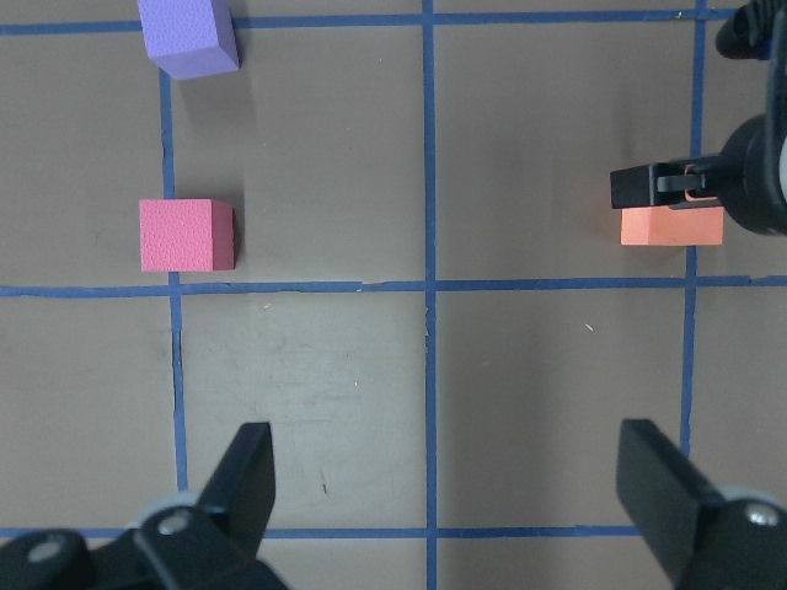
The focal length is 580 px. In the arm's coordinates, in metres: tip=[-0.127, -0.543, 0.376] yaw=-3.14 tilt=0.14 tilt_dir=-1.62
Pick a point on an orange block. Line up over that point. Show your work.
Orange block: at (648, 226)
Where the gripper would land: (423, 309)
Gap right in the picture ≈ 0.182 m
Gap up in the picture ≈ 0.071 m
Picture right, in the arm's axes = (cos(yaw), sin(yaw)) = (cos(-3.14), sin(-3.14)) = (-1.000, -0.002)
Picture up, in the arm's axes = (-sin(yaw), cos(yaw)) = (0.002, -1.000)
Move = gap right × picture right + gap up × picture up = 0.182 × (-1.000, -0.002) + 0.071 × (0.002, -1.000) = (-0.182, -0.071) m
New position = tip + move = (-0.127, -0.543) + (-0.182, -0.071) = (-0.309, -0.614) m
Distance to move = √((-0.182)² + (-0.071)²) = 0.195 m
Lined up to begin with (within 0.02 m)? 0.195 ≥ 0.02, so no
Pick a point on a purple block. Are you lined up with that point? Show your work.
Purple block: at (189, 37)
Where the gripper would land: (423, 309)
Gap right in the picture ≈ -0.184 m
Gap up in the picture ≈ 0.223 m
Picture right, in the arm's axes = (cos(yaw), sin(yaw)) = (cos(-3.14), sin(-3.14)) = (-1.000, -0.002)
Picture up, in the arm's axes = (-sin(yaw), cos(yaw)) = (0.002, -1.000)
Move = gap right × picture right + gap up × picture up = -0.184 × (-1.000, -0.002) + 0.223 × (0.002, -1.000) = (0.184, -0.223) m
New position = tip + move = (-0.127, -0.543) + (0.184, -0.223) = (0.057, -0.766) m
Distance to move = √(0.184² + (-0.223)²) = 0.289 m
Lined up (within 0.02 m)? 0.289 ≥ 0.02, so no
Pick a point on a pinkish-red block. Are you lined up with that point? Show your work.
Pinkish-red block: at (185, 232)
Where the gripper would land: (423, 309)
Gap right in the picture ≈ -0.196 m
Gap up in the picture ≈ 0.070 m
Picture right, in the arm's axes = (cos(yaw), sin(yaw)) = (cos(-3.14), sin(-3.14)) = (-1.000, -0.002)
Picture up, in the arm's axes = (-sin(yaw), cos(yaw)) = (0.002, -1.000)
Move = gap right × picture right + gap up × picture up = -0.196 × (-1.000, -0.002) + 0.070 × (0.002, -1.000) = (0.196, -0.070) m
New position = tip + move = (-0.127, -0.543) + (0.196, -0.070) = (0.069, -0.613) m
Distance to move = √(0.196² + (-0.070)²) = 0.208 m
Lined up (within 0.02 m)? 0.208 ≥ 0.02, so no
